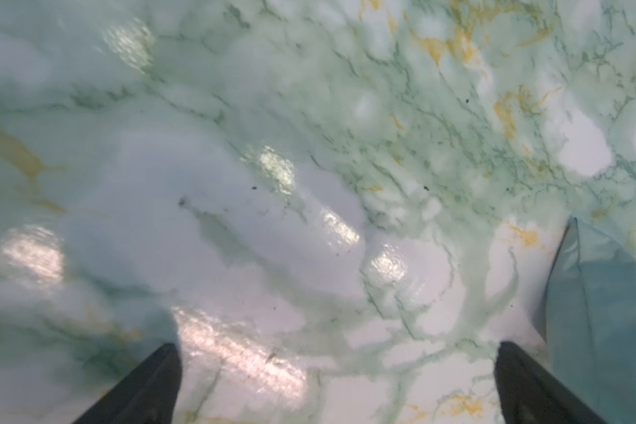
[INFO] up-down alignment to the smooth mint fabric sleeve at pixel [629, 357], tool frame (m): 0.03 down
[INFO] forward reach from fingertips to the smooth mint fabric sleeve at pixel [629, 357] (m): 0.02
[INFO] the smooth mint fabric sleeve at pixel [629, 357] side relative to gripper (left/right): right
